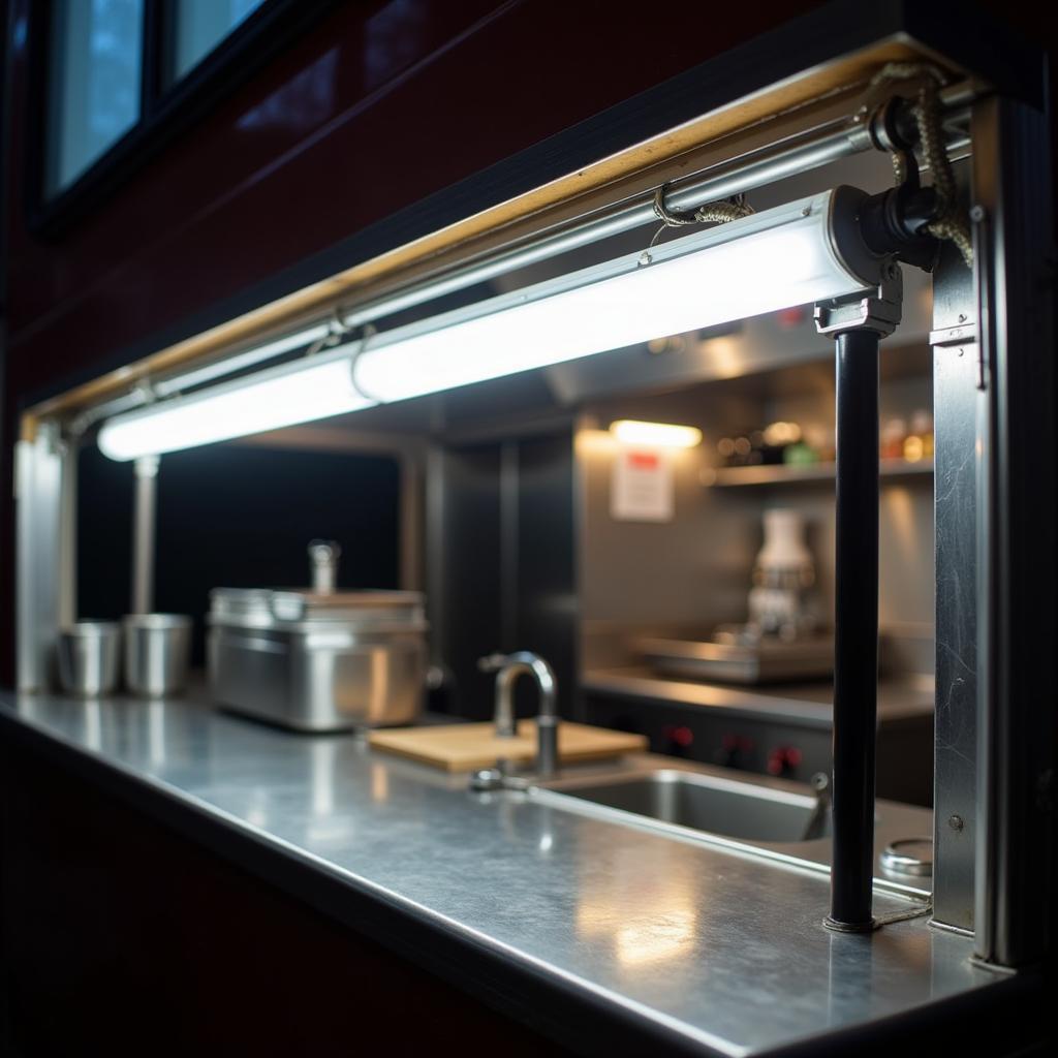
the camera and point (135, 197) more than 1.8 m apart? Write 1 for yes and 0 for no.
1
Between the metal cup at (157, 653) and the stainless steel container at (317, 656), what's closest to the camera? Tell me briefly.
The stainless steel container is the nearer one.
What's the camera depth reading for the metal support pole at (858, 587)? Tell me briefly.
Close to 1.35 m.
Identify whichever of the stainless steel sink at (727, 810) and point (242, 464) lies farther from the camera. Tell me briefly.
Point (242, 464) is more distant.
How far into the scene is point (584, 166), counting from the camera? Tell me briefly.
I'd estimate 1.47 m.
i need the depth for point (904, 95)
Tell me briefly.
It's roughly 1.31 m from the lens.
